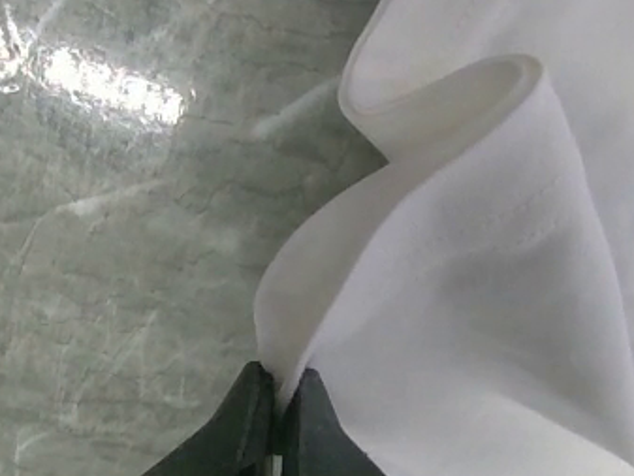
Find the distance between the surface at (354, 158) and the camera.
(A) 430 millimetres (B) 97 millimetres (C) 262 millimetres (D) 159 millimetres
(D)
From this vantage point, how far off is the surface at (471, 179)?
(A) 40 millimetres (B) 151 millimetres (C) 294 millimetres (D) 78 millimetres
(B)
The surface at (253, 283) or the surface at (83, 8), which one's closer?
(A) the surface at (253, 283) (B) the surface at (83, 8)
(B)
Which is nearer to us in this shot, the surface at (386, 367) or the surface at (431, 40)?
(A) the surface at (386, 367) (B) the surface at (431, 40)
(B)
